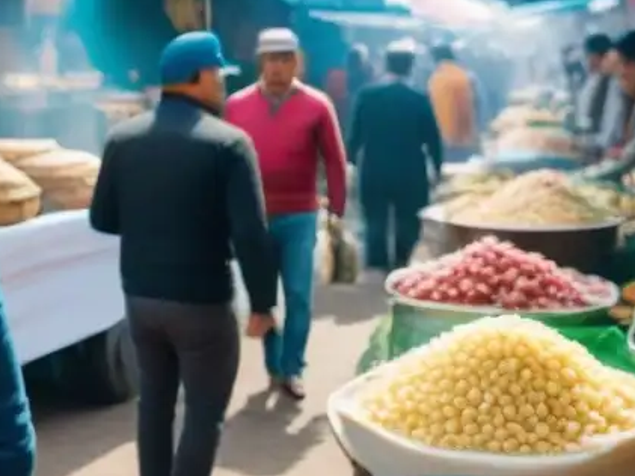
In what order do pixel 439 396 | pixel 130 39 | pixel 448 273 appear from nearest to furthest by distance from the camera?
pixel 439 396 → pixel 448 273 → pixel 130 39

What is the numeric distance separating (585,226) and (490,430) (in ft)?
7.37

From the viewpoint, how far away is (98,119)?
12402 mm

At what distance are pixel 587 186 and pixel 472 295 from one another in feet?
11.1

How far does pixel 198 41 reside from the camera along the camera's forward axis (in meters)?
5.47

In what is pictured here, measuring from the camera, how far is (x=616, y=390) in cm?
360

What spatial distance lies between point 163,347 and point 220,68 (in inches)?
47.5

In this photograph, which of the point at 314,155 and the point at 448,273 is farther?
the point at 314,155

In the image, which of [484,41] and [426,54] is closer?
[426,54]

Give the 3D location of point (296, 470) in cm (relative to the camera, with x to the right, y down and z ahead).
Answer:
(-11, 119, 683)

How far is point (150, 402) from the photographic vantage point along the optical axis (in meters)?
5.75

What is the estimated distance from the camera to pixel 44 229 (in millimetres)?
6875

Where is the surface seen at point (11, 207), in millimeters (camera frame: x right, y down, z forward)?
(-1567, -159, 6750)

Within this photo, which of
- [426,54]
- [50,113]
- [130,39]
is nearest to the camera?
[50,113]

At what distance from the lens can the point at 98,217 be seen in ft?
18.6

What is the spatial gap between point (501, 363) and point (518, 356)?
0.06 meters

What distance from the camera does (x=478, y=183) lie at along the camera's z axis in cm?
975

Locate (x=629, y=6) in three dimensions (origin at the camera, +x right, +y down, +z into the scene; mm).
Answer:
(5045, -3769, 22556)

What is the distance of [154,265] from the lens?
5490 millimetres

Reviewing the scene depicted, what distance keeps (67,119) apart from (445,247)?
6.88 m

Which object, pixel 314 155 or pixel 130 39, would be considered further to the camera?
pixel 130 39

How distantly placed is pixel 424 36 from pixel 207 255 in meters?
42.7

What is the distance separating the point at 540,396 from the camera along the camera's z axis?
11.0 ft
